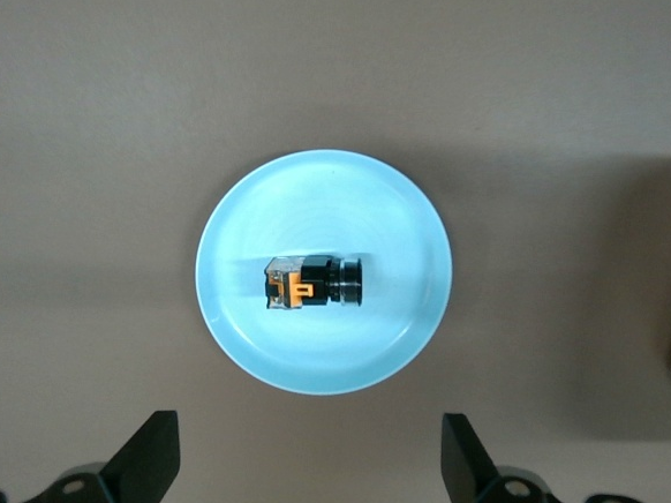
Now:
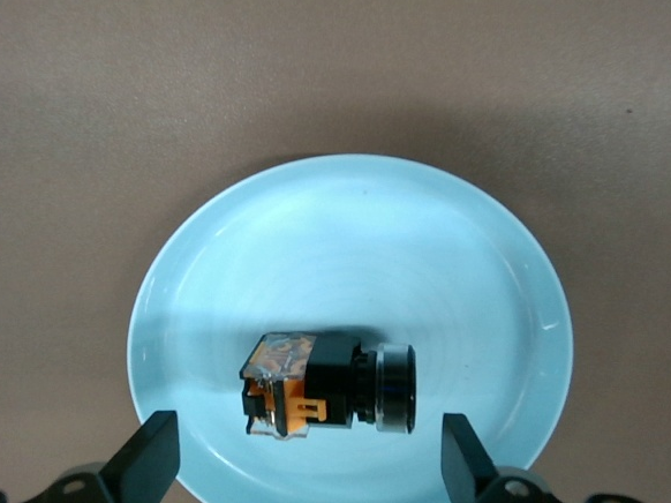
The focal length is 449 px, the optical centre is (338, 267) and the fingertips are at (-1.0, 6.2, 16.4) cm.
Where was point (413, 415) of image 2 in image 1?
[360, 294]
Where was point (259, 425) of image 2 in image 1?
[274, 303]
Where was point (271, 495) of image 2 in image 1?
[276, 363]
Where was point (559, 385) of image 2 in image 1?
[445, 285]
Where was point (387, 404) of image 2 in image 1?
[346, 288]
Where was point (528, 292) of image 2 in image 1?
[427, 232]
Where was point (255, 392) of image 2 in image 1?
[272, 282]
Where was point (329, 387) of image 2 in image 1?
[314, 277]
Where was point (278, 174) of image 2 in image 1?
[282, 162]
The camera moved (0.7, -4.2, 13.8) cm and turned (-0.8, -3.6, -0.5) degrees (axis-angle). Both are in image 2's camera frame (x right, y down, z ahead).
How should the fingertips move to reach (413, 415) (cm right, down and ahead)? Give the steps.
Same point in image 1: (360, 294)
Lens distortion: small
Without the rotation = (360, 294) rotated by (0.8, 3.6, 0.5) degrees = (388, 288)
Disparity in y = 288 − 415 = -127 px
Pixels from centre = 288 − 267 = 21 px
Depth = (focal length × move down − pixels from centre × move ahead) ÷ disparity = (449 × (-4.2) − 21 × 13.8) ÷ (-127) = (-1885.8 − 289.8) ÷ (-127) = -2175.6 ÷ (-127) = 17.1 cm
Right of the camera = (x − centre x) × depth ÷ focal length = (413 − 338) × 17.1 ÷ 449 = 2.9 cm
Down from the camera = (y − centre y) × depth ÷ focal length = (415 − 267) × 17.1 ÷ 449 = 5.6 cm
From the fingertips = (right, down, depth) − fingertips = (2.9, 5.6, 17.1) − (-1.0, 6.2, 16.4) = (3.9, -0.6, 0.7) cm
Between the fingers? maybe
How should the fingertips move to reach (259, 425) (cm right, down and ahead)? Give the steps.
Same point in image 1: (274, 303)
Lens distortion: small
Without the rotation = (274, 303) rotated by (0.8, 3.6, 0.5) degrees = (302, 296)
Disparity in y = 296 − 425 = -129 px
Pixels from centre = 296 − 267 = 29 px
Depth = (focal length × move down − pixels from centre × move ahead) ÷ disparity = (449 × (-4.2) − 29 × 13.8) ÷ (-129) = (-1885.8 − 400.2) ÷ (-129) = -2286 ÷ (-129) = 17.7 cm
Right of the camera = (x − centre x) × depth ÷ focal length = (259 − 338) × 17.7 ÷ 449 = -3.1 cm
Down from the camera = (y − centre y) × depth ÷ focal length = (425 − 267) × 17.7 ÷ 449 = 6.2 cm
From the fingertips = (right, down, depth) − fingertips = (-3.1, 6.2, 17.7) − (-1.0, 6.2, 16.4) = (-2.1, 0.0, 1.3) cm
Between the fingers? maybe
